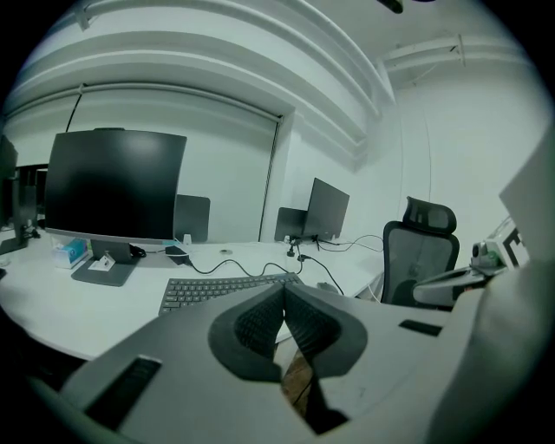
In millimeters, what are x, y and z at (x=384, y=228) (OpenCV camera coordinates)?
(501, 38, 531)

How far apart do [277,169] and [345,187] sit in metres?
0.842

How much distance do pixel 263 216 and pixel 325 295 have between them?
3.348ft

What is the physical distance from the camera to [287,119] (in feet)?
2.922

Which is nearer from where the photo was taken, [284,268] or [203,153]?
[284,268]

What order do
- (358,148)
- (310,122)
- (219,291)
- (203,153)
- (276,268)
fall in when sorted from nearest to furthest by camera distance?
(219,291) → (276,268) → (203,153) → (310,122) → (358,148)

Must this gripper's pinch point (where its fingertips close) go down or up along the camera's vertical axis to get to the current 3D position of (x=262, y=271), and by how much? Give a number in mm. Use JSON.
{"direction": "down", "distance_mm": 149}

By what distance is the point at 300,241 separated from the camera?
1.004 meters

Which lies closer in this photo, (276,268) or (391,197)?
(276,268)

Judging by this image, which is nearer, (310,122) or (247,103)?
(247,103)

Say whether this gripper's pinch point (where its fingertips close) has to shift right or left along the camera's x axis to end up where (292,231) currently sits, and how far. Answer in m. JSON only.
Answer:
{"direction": "right", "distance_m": 0.082}

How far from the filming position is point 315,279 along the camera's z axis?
490mm

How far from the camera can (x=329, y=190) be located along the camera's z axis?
0.863 m

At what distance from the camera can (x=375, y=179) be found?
4.008 ft

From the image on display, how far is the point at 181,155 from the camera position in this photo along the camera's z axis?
29.7 centimetres

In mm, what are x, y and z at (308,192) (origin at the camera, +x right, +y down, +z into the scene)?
(235, -233, 1069)

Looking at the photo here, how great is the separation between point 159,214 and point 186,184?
576 millimetres

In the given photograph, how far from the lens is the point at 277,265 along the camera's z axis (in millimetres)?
562

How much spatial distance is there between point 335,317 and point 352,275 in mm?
629

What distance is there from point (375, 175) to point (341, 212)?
2.257ft

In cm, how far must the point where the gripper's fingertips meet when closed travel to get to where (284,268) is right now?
46.6

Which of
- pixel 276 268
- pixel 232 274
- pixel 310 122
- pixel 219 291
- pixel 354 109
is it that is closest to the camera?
pixel 219 291

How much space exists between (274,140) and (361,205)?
1160 mm

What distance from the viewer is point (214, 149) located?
0.784 meters

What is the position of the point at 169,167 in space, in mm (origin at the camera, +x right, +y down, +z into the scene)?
(-306, -147, 284)

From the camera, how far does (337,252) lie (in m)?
0.878

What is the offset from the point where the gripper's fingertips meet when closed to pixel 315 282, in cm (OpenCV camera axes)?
(12.7, 18.5, 35.9)
